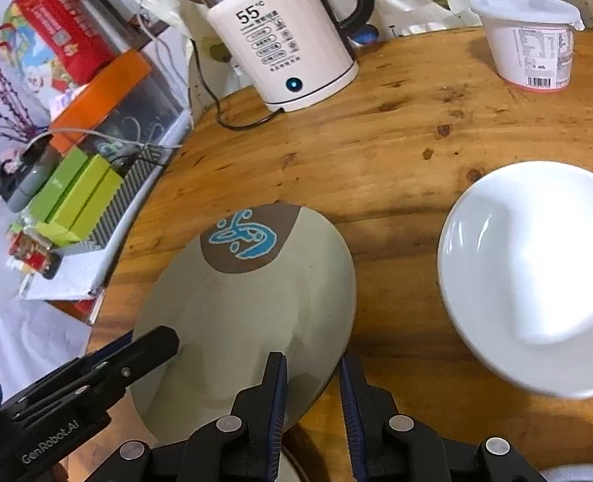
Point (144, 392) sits fifteen centimetres from the camera.
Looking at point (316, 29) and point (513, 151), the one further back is point (316, 29).
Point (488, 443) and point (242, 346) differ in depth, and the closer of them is point (488, 443).
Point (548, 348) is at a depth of eleven centimetres.
